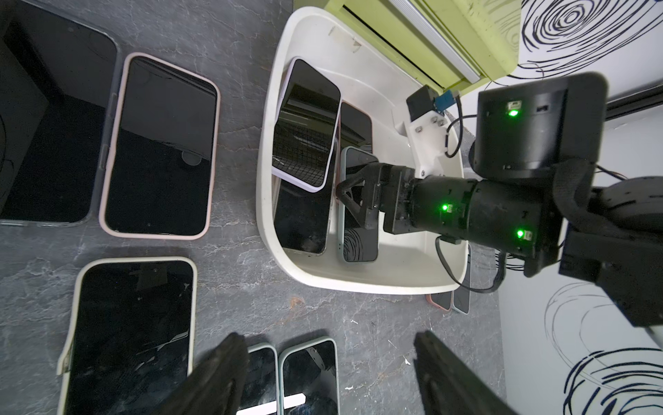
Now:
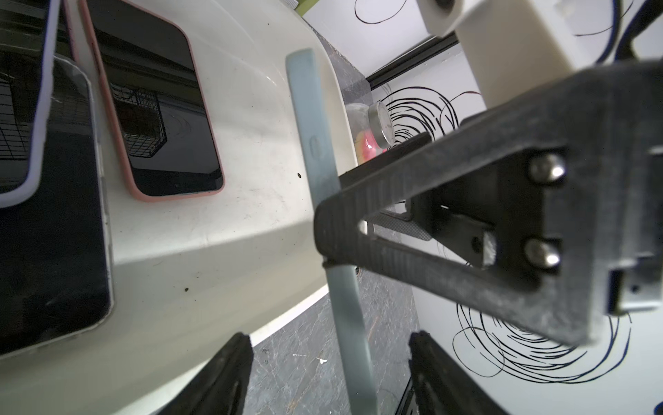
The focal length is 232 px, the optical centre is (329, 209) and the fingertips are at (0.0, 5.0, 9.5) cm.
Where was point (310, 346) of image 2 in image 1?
[400, 344]
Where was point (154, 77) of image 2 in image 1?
[354, 144]
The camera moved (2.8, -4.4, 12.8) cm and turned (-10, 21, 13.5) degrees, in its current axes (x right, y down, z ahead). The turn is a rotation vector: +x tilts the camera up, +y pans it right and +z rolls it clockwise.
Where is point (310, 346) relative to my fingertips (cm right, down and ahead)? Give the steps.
Match in image 1: (400, 344)
Lens distortion: small
Corrected for the turn = (400, 344) rotated by (10, -21, -13.5) degrees = (333, 281)
Disparity in y = 281 - 346 = -65 px
Pixels from centre = 281 - 209 = 72 px
Depth = (focal length * move down - pixels from centre * move ahead) / disparity = (232 * (-4.4) - 72 * 12.8) / (-65) = (-1020.8 - 921.6) / (-65) = -1942.4 / (-65) = 29.9 cm
Right of the camera ~ -2.4 cm
Down from the camera ~ 16.5 cm
From the fingertips = (right, down, depth) - fingertips = (-2.4, 16.5, 29.9) - (0.0, 5.0, 9.5) = (-2.4, 11.5, 20.4) cm
Between the fingers? no
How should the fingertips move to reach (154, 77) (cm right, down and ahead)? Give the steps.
Match in image 1: (354, 144)
Lens distortion: small
Corrected for the turn = (354, 144) rotated by (10, -21, -13.5) degrees = (243, 100)
Disparity in x = 243 - 154 = 89 px
Pixels from centre = 243 - 329 = -86 px
Depth = (focal length * move right - pixels from centre * move ahead) / disparity = (232 * 2.8 - (-86) * 12.8) / 89 = (649.6 - (-1100.8)) / 89 = 1750.4 / 89 = 19.7 cm
Right of the camera ~ -14.8 cm
Down from the camera ~ -10.5 cm
From the fingertips = (right, down, depth) - fingertips = (-14.8, -10.5, 19.7) - (0.0, 5.0, 9.5) = (-14.8, -15.5, 10.2) cm
Between the fingers? no
